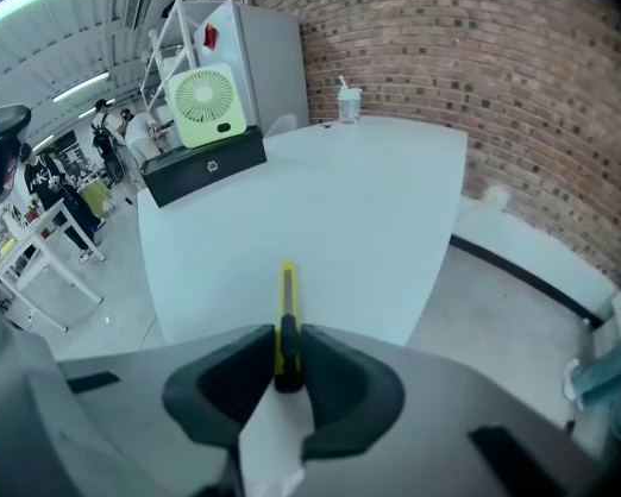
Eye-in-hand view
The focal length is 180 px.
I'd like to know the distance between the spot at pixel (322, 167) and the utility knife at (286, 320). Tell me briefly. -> About 29.2 centimetres.
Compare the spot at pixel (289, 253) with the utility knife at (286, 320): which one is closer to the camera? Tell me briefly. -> The utility knife at (286, 320), it seems.
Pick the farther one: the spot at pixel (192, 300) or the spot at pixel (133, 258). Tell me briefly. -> The spot at pixel (133, 258) sits farther back.
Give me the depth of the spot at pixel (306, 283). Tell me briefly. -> Approximately 14.7 centimetres.
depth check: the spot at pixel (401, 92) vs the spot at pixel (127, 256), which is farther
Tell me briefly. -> the spot at pixel (127, 256)
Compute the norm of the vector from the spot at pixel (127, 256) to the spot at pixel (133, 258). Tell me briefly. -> Approximately 14.6 centimetres.
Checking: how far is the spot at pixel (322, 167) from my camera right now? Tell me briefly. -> The depth is 32.1 centimetres.
